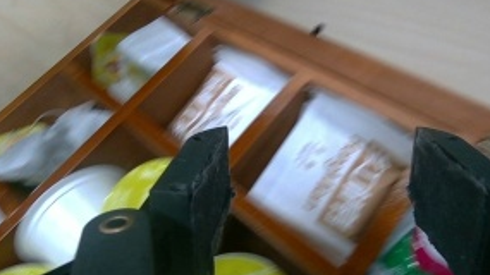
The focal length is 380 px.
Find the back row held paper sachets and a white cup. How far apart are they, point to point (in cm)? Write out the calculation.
Back row held paper sachets: pixel (337, 181), depth: about 14.8 cm
White cup: pixel (67, 220), depth: about 15.4 cm
Offset across the image: about 11.3 cm
Depth offset = 15.4 - 14.8 = 0.6 cm
Straight-line distance = sqrt(offset across the image^2 + depth offset^2) = sqrt(11.3^2 + 0.6^2) = 11.3 cm
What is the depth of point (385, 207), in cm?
13.0
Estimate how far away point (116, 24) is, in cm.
21.6
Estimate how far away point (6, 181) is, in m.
0.175
